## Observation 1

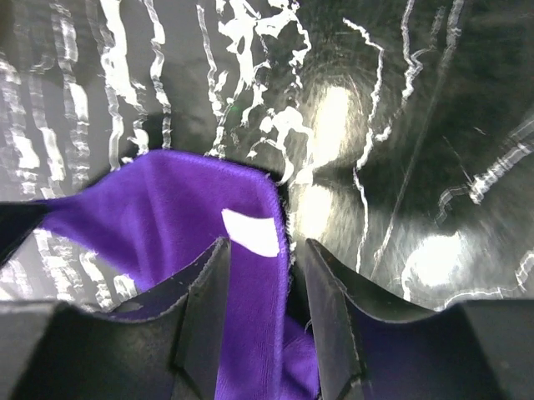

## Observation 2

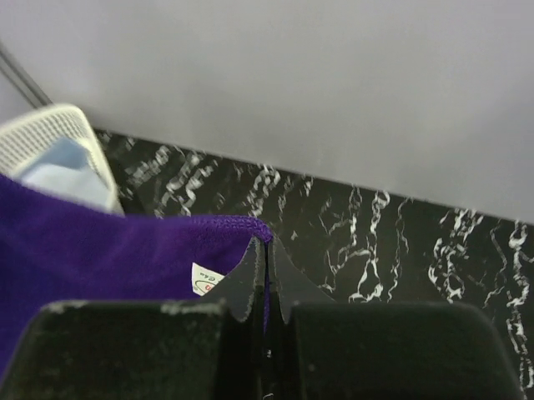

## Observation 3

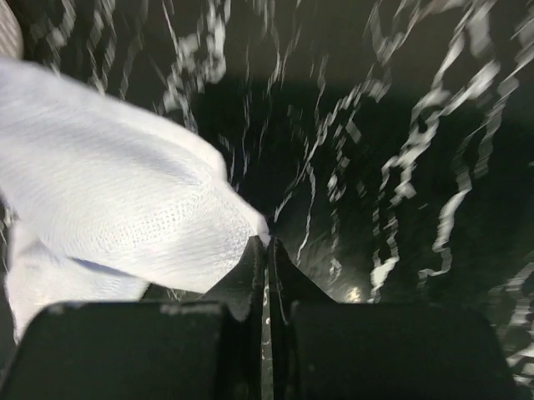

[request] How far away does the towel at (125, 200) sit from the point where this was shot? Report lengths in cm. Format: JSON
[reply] {"value_cm": 22.1}
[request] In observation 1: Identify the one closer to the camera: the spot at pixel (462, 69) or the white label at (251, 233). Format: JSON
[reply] {"value": "spot at pixel (462, 69)"}
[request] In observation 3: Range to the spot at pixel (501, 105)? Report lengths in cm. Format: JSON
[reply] {"value_cm": 23.6}
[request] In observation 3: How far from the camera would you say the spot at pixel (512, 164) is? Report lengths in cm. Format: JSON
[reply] {"value_cm": 23.6}
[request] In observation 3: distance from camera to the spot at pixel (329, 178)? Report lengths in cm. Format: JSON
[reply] {"value_cm": 27.7}
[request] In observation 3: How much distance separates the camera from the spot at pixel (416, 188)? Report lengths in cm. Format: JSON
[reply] {"value_cm": 25.7}
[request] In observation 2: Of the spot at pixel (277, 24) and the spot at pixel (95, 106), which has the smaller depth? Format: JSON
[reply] {"value": "spot at pixel (277, 24)"}
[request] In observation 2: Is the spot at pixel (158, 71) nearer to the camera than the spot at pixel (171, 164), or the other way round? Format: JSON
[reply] {"value": "spot at pixel (158, 71)"}
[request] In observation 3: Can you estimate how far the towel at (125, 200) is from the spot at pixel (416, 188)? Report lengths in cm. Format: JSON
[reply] {"value_cm": 21.7}
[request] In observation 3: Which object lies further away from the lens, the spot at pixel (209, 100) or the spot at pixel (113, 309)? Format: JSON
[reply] {"value": "spot at pixel (209, 100)"}
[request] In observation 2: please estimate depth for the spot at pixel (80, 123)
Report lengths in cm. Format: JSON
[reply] {"value_cm": 66.0}
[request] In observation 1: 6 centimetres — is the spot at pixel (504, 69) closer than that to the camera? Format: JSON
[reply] {"value": false}
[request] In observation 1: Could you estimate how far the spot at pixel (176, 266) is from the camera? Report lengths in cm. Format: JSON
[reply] {"value_cm": 23.1}
